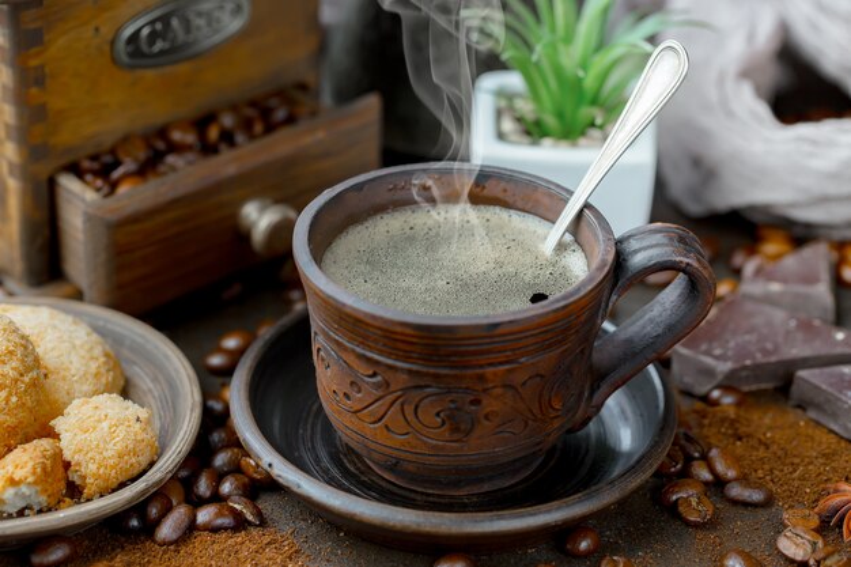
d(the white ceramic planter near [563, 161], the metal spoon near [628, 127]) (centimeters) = 12
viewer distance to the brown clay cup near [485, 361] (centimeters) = 50
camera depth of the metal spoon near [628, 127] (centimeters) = 55
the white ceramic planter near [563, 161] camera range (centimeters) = 66
